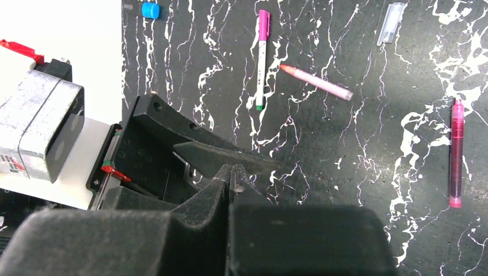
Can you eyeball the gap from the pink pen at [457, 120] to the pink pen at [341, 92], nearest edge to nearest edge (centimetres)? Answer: Around 10.2 cm.
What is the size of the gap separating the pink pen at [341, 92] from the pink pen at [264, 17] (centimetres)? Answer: Around 2.4 cm.
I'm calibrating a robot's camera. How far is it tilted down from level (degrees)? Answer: Around 55°.
